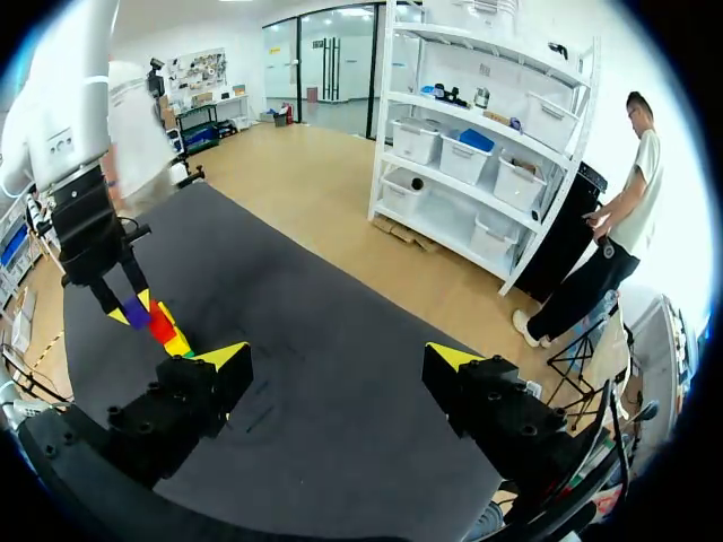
Q: Which one is farther, camera-wise: the tower at (170,330) or the spot at pixel (510,296)?
A: the spot at pixel (510,296)
Q: I'm checking: the spot at pixel (470,293) further than 57 cm from the camera?
A: yes
Q: Which is the more faraway one, the spot at pixel (463,341) or the spot at pixel (359,185)?
A: the spot at pixel (359,185)
Q: Given 94 cm, is the spot at pixel (485,282) nearer the camera than that?
A: no
Q: How far does the camera sit from the spot at pixel (290,242)? Answer in cm. No need to be exact.
A: 53 cm
Q: For this image, is the spot at pixel (368,173) less than 380 cm away from the camera?
A: yes
Q: Measure the straight-line distance from the tower at (170,330) to the spot at pixel (359,185). Answer in cm. No need to be exact.
A: 208 cm
